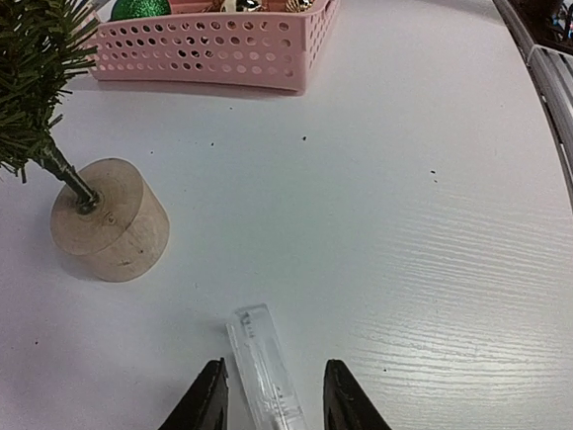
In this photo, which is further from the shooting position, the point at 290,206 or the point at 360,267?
the point at 290,206

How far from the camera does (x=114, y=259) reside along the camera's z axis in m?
0.19

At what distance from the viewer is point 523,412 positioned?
0.15m

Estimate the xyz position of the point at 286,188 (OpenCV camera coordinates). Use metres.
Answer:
(0.000, -0.019, 0.245)

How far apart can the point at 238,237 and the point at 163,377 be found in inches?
4.14

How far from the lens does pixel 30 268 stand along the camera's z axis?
0.22 m

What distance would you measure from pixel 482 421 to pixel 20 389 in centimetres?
31.6

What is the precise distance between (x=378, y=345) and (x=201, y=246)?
0.13m

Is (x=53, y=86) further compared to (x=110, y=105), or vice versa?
(x=110, y=105)

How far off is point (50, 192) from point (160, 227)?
147 millimetres

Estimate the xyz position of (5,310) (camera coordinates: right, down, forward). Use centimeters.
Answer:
(-23.4, 8.3, 20.5)

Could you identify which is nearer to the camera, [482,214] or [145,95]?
[482,214]

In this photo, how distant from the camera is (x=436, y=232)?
217 millimetres

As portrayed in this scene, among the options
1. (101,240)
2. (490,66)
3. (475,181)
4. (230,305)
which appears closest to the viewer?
(101,240)

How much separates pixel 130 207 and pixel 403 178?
0.627ft

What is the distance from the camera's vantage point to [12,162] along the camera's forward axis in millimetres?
110

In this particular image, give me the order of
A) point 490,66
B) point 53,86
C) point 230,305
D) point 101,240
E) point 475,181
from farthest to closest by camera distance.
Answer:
point 490,66 > point 475,181 > point 230,305 > point 101,240 > point 53,86

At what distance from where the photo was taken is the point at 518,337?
17.4 centimetres

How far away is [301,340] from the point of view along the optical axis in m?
0.19

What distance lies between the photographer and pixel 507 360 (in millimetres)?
169

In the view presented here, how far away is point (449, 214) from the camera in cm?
22.4

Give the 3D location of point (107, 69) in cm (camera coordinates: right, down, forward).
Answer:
(-20.4, -16.4, 32.0)
